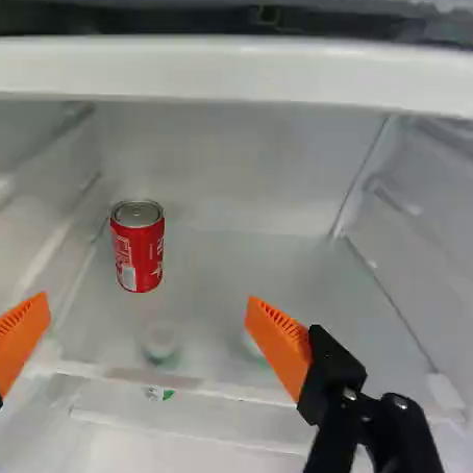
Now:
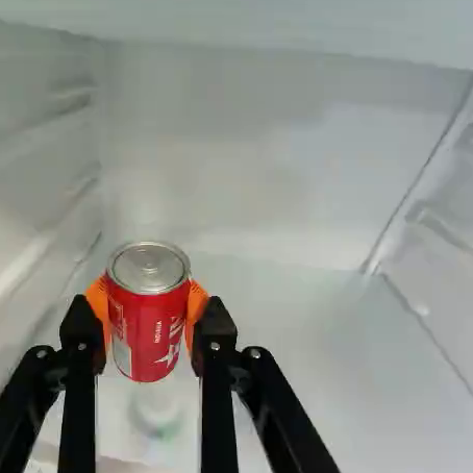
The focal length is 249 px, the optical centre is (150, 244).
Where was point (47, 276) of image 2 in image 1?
[70, 251]
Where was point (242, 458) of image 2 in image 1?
[223, 374]
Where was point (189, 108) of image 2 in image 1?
[174, 108]
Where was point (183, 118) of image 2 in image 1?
[170, 116]
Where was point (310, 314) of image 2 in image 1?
[282, 272]
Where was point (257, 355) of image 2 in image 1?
moved
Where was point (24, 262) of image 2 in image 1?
[55, 239]
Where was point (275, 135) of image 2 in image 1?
[247, 127]
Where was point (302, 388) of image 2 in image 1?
hidden
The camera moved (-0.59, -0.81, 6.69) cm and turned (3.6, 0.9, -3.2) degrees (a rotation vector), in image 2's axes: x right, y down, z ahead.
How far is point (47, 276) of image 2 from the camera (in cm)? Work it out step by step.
Same point in image 1: (70, 251)
Lens distortion: small
With the camera's turn undone = (70, 251) rotated by (-3.6, -0.9, 3.2) degrees = (65, 262)
Shift in x = 65 − 47 = 18 px
Pixels from centre = 65 − 150 = -85 px
Depth = (focal length × move right − pixels from centre × move ahead) ÷ shift = (249 × (-0.59) − (-85) × 6.69) ÷ 18 = (-146.91 − (-568.65)) ÷ 18 = 421.74 ÷ 18 = 23.4 cm
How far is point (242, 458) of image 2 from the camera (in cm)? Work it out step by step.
Same point in image 1: (223, 374)
Lens distortion: small
With the camera's turn undone = (223, 374) rotated by (-3.6, -0.9, 3.2) degrees = (213, 398)
Shift in y = 398 − 458 = -60 px
Pixels from centre = 398 − 244 = 154 px
Depth = (focal length × move down − pixels from centre × move ahead) ÷ shift = (249 × (-0.81) − 154 × 6.69) ÷ (-60) = (-201.69 − 1030.26) ÷ (-60) = -1231.95 ÷ (-60) = 20.5 cm
